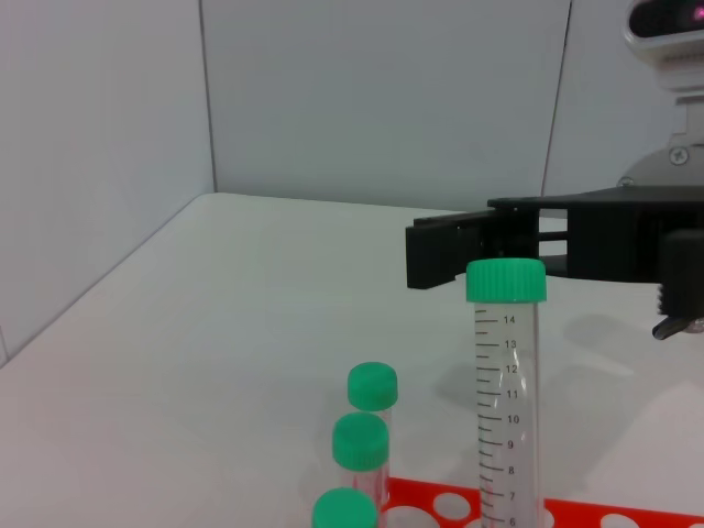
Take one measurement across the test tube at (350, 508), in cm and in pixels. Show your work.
Real size ≈ 1.9 cm
Endpoints: (314, 508), (375, 508)
Size in pixels = 375 − 314 = 61 px
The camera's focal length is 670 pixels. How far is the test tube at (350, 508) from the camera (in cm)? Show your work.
Depth = focal length × real size / size in pixels = 670 × 1.9 / 61 = 20.9 cm
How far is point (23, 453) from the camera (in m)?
0.398
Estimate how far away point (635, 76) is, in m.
0.687
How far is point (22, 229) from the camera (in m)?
0.480
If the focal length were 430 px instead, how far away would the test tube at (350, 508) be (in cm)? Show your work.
Depth = focal length × real size / size in pixels = 430 × 1.9 / 61 = 13.4 cm
